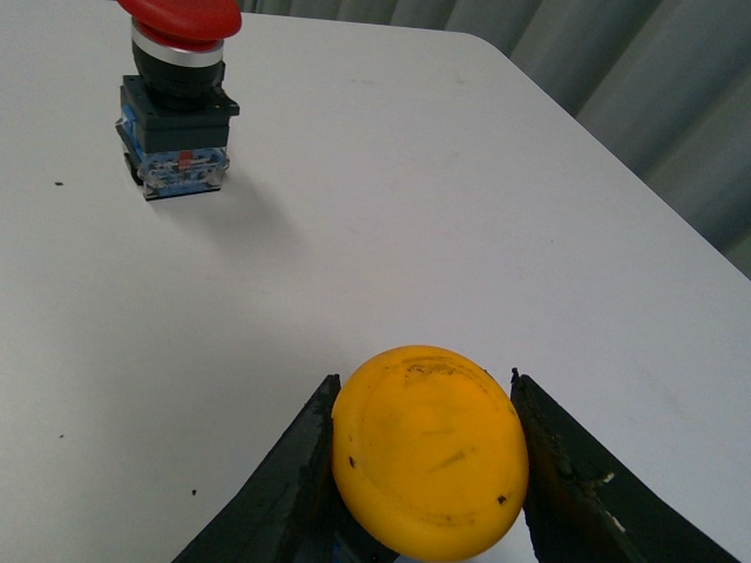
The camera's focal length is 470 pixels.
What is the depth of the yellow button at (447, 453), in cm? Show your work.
Actual size: about 3.4 cm
Endpoints: (332, 456), (527, 451)
Apparent size = sqrt((527 - 332)^2 + (456 - 451)^2) = 195 px
Distance = focal length * actual size / apparent size = 470 * 3.4 / 195 = 8.2 cm
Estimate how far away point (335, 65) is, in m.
0.33
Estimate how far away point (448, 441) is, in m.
0.08
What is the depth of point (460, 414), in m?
0.08
